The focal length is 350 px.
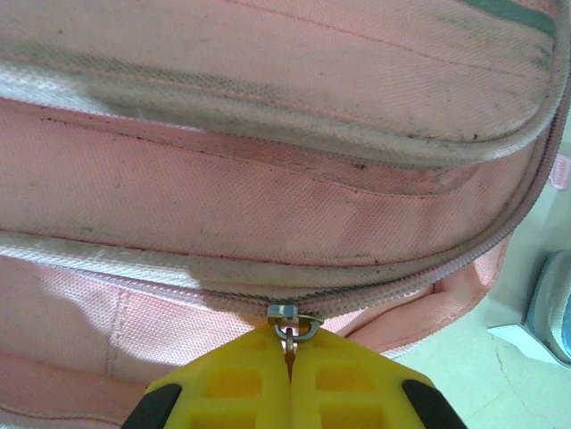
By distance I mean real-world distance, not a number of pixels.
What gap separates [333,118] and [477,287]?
0.09 meters

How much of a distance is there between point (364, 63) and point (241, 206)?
0.05m

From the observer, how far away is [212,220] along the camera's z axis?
7.7cm

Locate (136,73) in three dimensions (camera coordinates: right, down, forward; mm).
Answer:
(-30, -28, 71)

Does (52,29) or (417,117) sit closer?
(52,29)

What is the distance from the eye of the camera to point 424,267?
9.3cm

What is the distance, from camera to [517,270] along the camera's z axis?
25.8 cm

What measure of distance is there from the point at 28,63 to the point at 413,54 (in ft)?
0.29

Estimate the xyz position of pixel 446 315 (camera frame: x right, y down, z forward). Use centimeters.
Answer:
(5.7, 3.7, 12.4)

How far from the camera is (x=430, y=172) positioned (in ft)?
0.31

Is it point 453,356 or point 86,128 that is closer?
point 86,128

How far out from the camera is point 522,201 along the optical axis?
11.0cm

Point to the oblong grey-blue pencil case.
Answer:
(558, 299)

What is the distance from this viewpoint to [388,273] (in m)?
0.09

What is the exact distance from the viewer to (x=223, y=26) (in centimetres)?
8.0

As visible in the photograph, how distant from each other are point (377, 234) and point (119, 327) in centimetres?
8.4

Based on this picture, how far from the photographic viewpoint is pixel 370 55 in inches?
3.53
